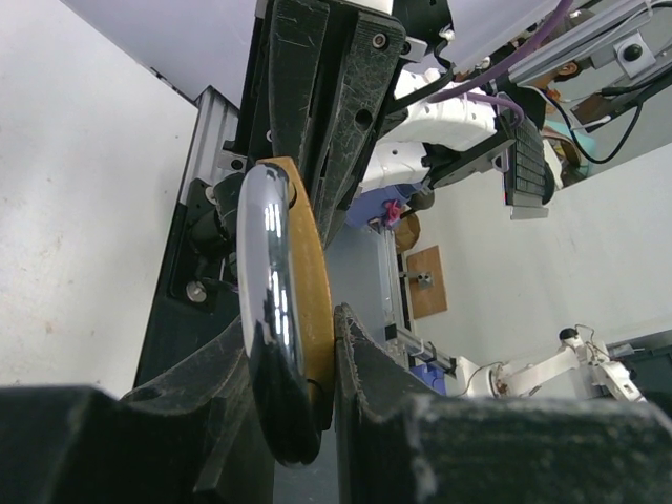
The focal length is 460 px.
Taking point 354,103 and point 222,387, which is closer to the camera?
point 222,387

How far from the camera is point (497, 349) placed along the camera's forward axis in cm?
247.7

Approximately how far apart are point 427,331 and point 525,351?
0.581 meters

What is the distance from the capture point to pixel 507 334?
8.139 feet

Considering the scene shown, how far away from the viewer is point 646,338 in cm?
211.4

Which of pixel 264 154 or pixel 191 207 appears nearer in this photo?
pixel 264 154

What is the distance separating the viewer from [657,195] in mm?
2341

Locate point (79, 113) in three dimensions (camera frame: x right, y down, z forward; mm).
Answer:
(-317, -170, 547)

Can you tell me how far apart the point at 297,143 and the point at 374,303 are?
0.783 metres

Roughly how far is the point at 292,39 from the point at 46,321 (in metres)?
0.384

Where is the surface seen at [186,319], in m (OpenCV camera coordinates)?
(-0.186, 0.084, 0.557)

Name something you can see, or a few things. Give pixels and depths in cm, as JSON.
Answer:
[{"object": "padlock", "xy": [307, 279], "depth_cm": 10.2}]

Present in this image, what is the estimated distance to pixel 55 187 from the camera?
19.11 inches

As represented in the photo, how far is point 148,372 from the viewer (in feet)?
1.607

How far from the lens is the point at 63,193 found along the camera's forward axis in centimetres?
49.0

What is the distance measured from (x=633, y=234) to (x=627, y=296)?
13.22 inches

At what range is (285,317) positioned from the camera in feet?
0.259

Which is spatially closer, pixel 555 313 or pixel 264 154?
pixel 264 154
